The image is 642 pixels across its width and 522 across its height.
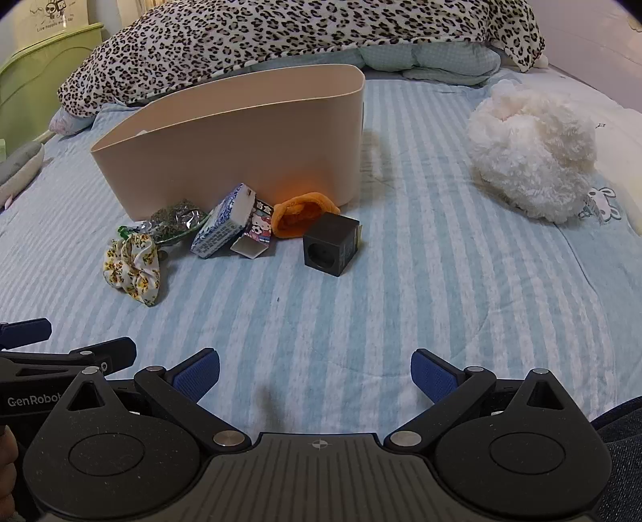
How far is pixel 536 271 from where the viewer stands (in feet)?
0.73

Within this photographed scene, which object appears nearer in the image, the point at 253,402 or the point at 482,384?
the point at 482,384

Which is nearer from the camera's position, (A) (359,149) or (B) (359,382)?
(B) (359,382)

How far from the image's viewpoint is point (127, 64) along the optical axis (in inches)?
23.45

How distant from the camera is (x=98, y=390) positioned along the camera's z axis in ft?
0.21

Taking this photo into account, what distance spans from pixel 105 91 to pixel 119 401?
3.540ft

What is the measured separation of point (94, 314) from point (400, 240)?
0.30 meters

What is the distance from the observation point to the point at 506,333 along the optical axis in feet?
0.63

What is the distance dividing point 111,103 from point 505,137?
1.06 metres

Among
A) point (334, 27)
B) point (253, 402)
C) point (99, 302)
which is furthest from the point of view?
point (334, 27)

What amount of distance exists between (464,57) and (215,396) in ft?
2.81

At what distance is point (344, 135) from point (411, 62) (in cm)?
65.3

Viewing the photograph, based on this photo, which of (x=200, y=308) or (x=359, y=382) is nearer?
(x=359, y=382)

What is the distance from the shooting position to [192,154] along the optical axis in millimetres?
226

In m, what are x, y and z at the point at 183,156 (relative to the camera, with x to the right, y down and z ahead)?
(-0.118, -0.110, 0.227)

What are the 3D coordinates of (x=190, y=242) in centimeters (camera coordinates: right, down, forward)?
(-12.7, -4.0, 27.9)

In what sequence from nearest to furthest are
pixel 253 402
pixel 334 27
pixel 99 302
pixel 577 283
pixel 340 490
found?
1. pixel 340 490
2. pixel 253 402
3. pixel 577 283
4. pixel 99 302
5. pixel 334 27

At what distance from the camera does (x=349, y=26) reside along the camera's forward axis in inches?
20.54

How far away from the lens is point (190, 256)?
26.7 cm

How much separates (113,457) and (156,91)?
3.230ft

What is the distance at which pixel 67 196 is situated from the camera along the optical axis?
396mm

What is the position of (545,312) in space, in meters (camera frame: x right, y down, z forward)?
(0.186, 0.024, 0.195)

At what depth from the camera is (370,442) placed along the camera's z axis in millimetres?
57
